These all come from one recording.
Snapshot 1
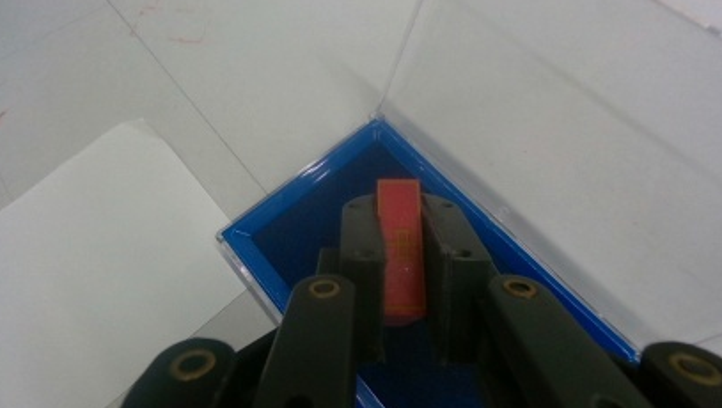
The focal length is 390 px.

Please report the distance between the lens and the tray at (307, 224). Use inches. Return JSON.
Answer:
{"result_in": 5.9}
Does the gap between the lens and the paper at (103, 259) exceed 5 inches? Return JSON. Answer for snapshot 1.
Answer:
{"result": true}
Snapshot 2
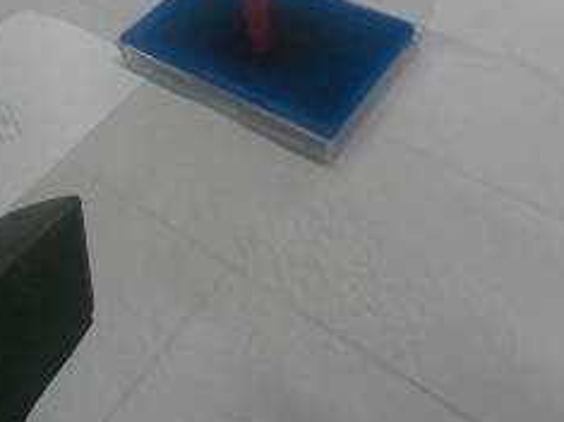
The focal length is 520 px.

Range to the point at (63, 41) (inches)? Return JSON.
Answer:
{"result_in": 11.8}
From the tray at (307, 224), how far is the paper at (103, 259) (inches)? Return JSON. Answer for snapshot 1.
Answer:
{"result_in": 3.6}
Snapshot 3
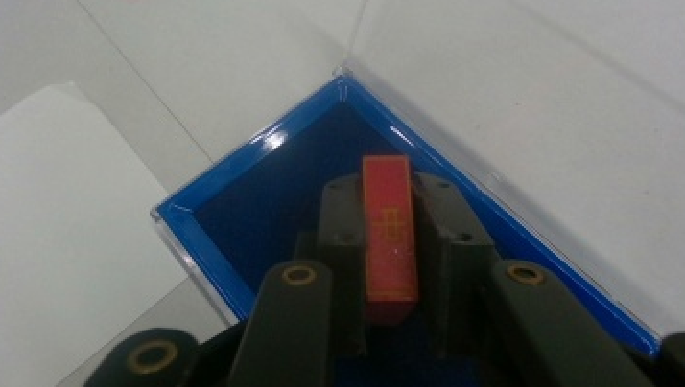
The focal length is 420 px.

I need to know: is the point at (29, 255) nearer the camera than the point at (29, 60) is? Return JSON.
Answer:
{"result": true}
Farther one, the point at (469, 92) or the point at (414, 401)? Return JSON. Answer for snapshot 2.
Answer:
{"result": "point at (469, 92)"}
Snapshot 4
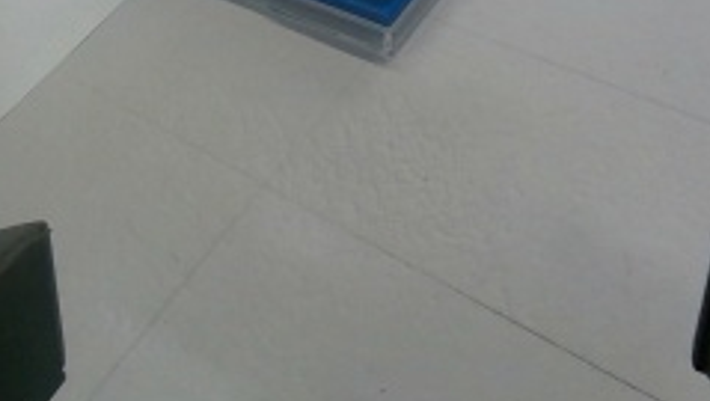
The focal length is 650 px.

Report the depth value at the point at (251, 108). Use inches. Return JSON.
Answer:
{"result_in": 9.0}
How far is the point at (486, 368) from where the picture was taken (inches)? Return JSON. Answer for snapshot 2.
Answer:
{"result_in": 7.4}
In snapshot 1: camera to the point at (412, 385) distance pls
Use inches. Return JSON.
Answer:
{"result_in": 5.0}
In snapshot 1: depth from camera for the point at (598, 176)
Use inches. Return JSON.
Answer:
{"result_in": 6.8}
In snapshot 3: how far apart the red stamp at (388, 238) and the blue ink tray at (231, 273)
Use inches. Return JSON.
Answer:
{"result_in": 2.3}
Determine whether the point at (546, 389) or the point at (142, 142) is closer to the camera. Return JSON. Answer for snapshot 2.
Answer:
{"result": "point at (546, 389)"}
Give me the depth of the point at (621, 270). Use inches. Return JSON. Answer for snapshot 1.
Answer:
{"result_in": 6.1}
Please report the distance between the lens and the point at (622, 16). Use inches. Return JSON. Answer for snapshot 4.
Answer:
{"result_in": 9.4}
